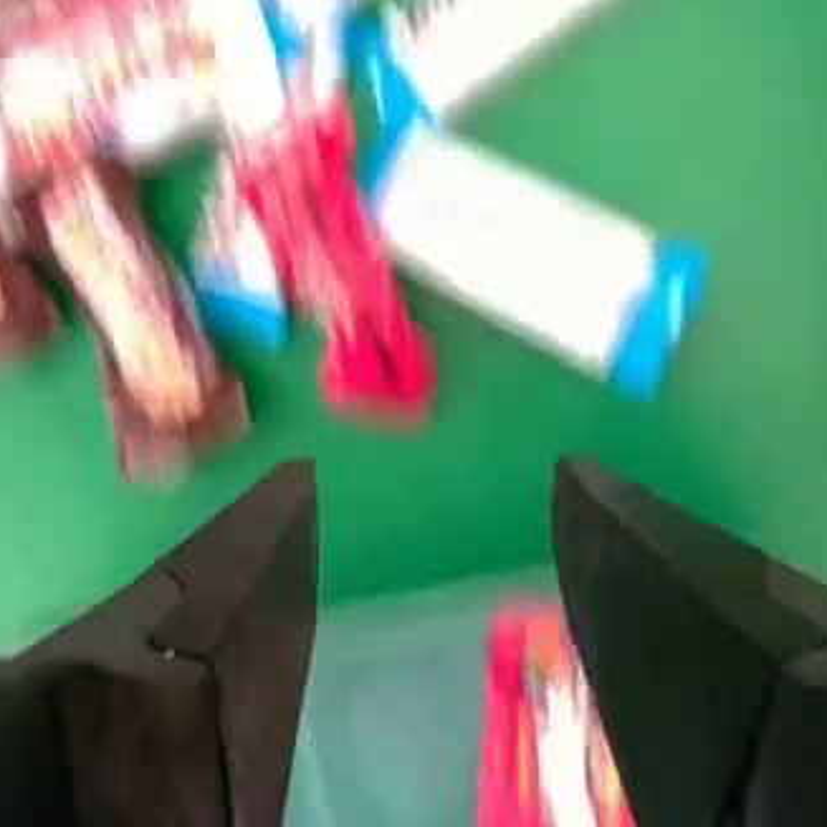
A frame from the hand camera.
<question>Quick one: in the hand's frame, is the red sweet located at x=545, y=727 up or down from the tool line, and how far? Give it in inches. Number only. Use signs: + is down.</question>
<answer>3.8</answer>
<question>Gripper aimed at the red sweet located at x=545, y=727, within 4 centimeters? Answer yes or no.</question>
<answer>No</answer>
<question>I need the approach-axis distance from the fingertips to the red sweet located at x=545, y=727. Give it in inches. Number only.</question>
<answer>2.4</answer>
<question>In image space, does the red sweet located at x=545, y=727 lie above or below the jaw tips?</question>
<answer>Below</answer>
